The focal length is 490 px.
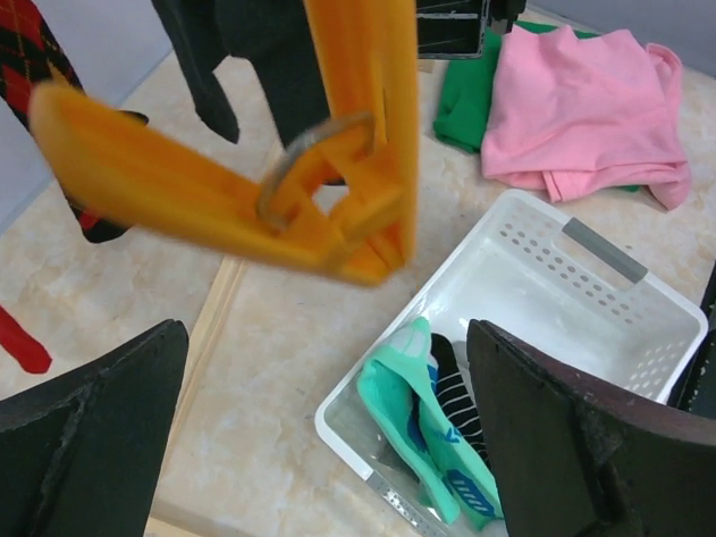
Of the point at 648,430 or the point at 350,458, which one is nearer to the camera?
the point at 648,430

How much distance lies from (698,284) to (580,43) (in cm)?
30.5

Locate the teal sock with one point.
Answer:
(426, 433)

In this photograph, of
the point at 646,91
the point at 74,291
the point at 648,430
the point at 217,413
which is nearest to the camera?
the point at 648,430

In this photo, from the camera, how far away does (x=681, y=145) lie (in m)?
0.566

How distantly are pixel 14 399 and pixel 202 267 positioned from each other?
1.508ft

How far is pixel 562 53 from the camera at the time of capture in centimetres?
58.7

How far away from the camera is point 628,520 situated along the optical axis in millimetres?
72

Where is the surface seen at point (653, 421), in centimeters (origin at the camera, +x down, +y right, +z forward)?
(2.3, 4.4, 7.6)

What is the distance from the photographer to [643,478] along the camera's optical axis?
0.069 m

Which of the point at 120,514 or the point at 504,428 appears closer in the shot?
the point at 120,514

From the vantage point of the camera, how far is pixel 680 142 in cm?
56.8

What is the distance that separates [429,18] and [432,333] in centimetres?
31.6

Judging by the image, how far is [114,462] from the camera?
0.095m

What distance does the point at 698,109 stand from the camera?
63.1 centimetres

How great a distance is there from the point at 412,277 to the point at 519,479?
425 mm

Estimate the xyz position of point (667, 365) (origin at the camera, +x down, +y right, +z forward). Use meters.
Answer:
(0.083, 0.264, 0.436)

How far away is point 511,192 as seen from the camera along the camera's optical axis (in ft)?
1.578
